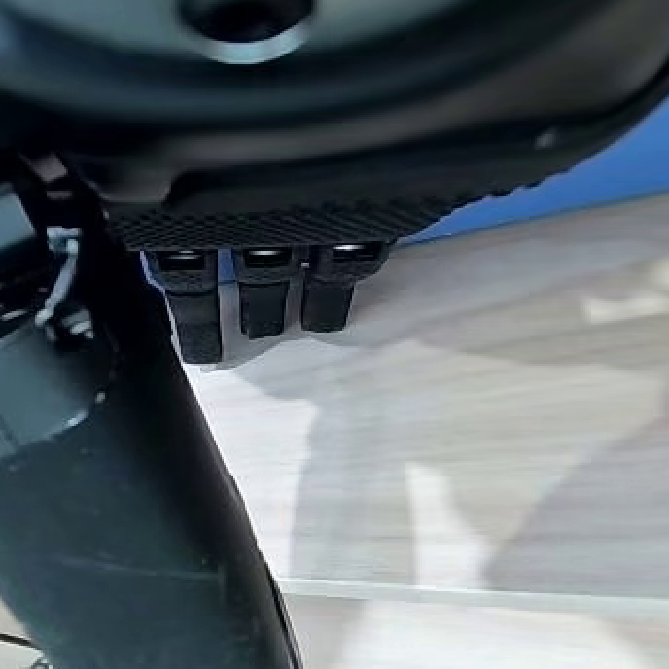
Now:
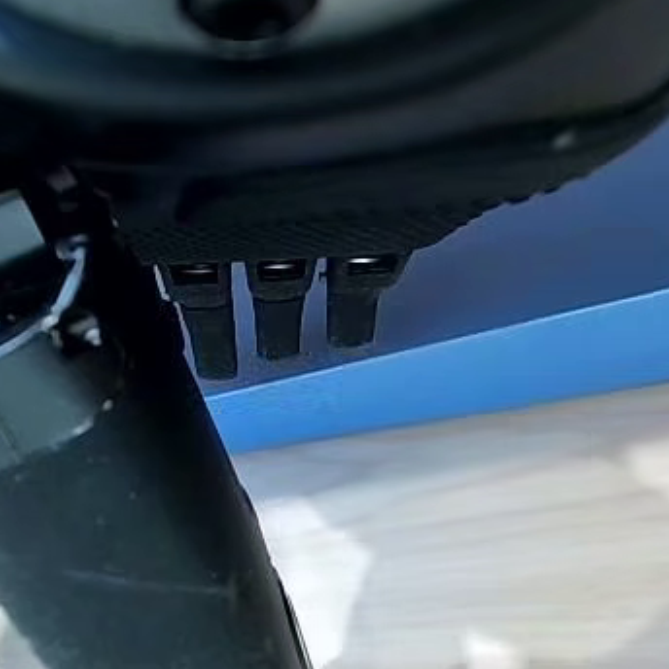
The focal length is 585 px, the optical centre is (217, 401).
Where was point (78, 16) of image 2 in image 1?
on the gripper
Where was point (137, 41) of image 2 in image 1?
on the gripper
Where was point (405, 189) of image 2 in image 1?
on the gripper
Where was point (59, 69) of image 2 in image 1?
on the gripper
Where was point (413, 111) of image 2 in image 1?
on the gripper
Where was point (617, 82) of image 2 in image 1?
on the gripper
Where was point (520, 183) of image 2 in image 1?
on the gripper
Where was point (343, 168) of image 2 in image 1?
on the gripper
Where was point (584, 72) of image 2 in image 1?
on the gripper
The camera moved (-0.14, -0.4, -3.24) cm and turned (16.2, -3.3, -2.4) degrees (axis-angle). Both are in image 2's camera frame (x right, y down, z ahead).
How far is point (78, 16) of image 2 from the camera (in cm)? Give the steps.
Match in image 1: it moves with the camera, so can't triangulate
Estimated depth ≈ 4.2 cm
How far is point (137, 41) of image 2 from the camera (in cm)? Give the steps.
Match in image 1: it moves with the camera, so can't triangulate
Estimated depth ≈ 4.4 cm
